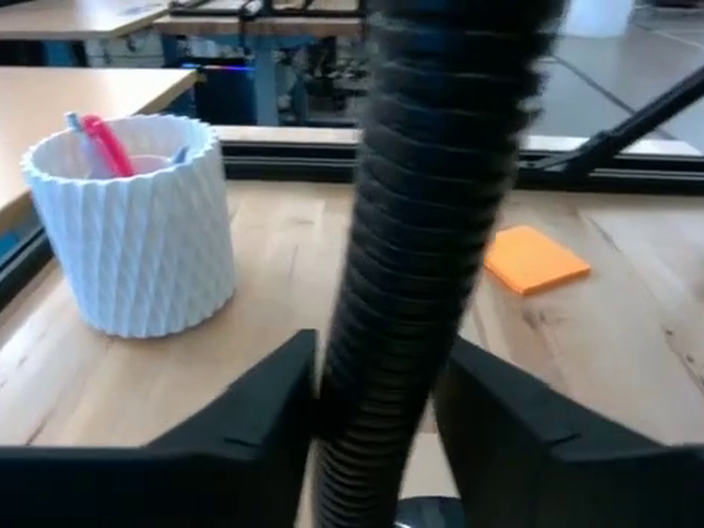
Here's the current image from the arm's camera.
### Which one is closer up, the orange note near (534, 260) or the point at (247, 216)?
the orange note near (534, 260)

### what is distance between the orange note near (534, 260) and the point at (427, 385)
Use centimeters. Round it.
My estimate is 36 cm.

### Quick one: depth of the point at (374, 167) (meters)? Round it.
I'd estimate 0.07 m.

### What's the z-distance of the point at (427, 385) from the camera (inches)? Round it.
Estimated at 3 in.

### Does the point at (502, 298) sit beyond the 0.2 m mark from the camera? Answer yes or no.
yes

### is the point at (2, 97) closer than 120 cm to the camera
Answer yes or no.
yes

